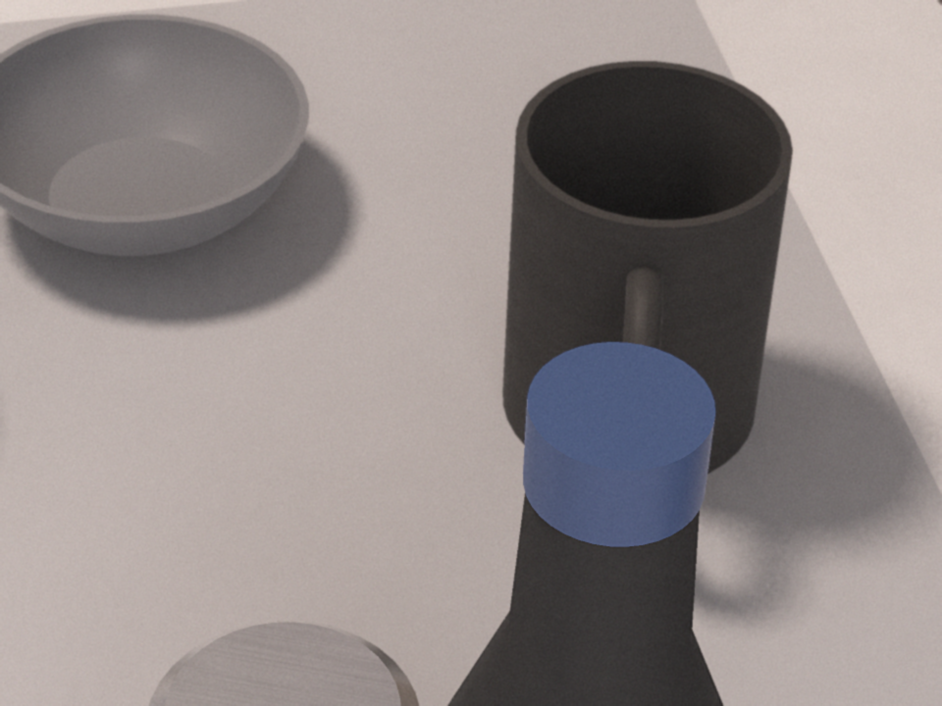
[INFO] depth at the spot at pixel (x=688, y=259): 65 centimeters
[INFO] depth at the spot at pixel (x=84, y=44): 81 centimeters
[INFO] depth at the bowl at (x=144, y=131): 82 centimeters
